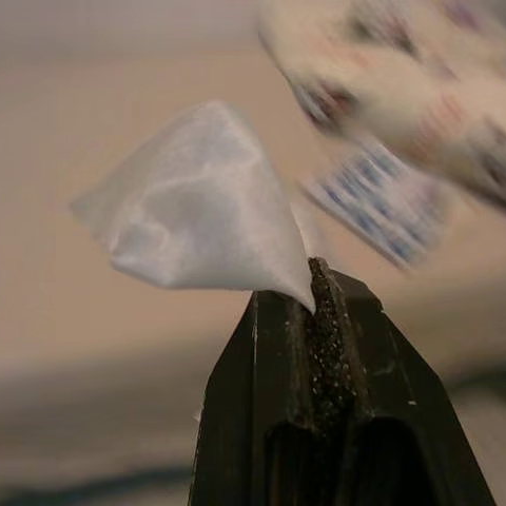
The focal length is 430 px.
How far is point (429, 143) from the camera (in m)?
0.670
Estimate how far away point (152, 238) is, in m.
0.082
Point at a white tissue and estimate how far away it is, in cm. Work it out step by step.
Location: (193, 211)
Edge pixels: (154, 284), (280, 187)
Size in the image = √((280 − 154)² + (284 − 187)²) = 159 px
True size ≈ 3.1 cm
Distance = focal length × true size ÷ size in the image = 430 × 3.1 ÷ 159 = 8.4 cm
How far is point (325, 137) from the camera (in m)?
0.788
